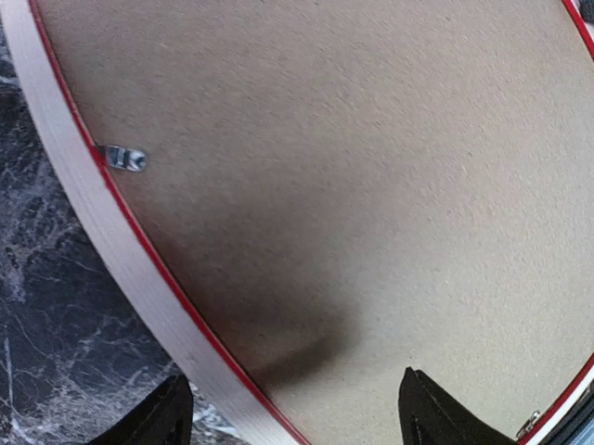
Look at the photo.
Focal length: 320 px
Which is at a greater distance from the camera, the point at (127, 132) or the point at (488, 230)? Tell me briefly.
the point at (488, 230)
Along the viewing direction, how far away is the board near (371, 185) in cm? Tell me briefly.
11.6 cm.
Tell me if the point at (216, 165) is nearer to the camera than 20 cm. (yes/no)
Yes.
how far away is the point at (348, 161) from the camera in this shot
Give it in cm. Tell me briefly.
About 11.4 cm from the camera.
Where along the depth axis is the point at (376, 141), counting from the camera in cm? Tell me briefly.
About 11.5 cm.
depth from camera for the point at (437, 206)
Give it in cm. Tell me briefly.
12.0 cm, roughly.
